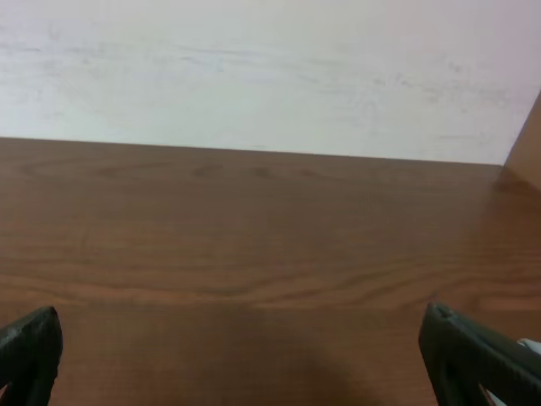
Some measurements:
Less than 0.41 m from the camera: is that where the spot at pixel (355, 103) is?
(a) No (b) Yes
(a) No
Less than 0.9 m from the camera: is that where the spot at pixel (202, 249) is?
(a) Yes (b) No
(a) Yes
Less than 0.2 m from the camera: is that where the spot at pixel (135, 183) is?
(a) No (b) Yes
(a) No
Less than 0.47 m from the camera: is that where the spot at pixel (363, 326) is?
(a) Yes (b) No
(a) Yes
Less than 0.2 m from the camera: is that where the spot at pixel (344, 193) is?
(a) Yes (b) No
(b) No
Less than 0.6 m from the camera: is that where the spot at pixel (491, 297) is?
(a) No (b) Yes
(b) Yes
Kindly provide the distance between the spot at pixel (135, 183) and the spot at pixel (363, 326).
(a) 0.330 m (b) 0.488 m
(a) 0.330 m
